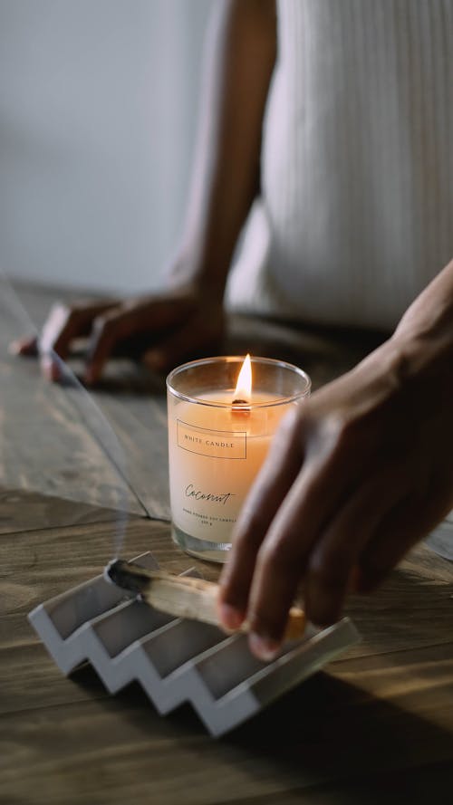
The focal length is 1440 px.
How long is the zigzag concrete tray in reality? Measured end to end, the zigzag concrete tray is approximately 12 centimeters.
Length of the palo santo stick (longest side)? Physically, the palo santo stick is about 9 centimeters in length.
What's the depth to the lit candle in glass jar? The distance from the camera to the lit candle in glass jar is 73 centimeters.
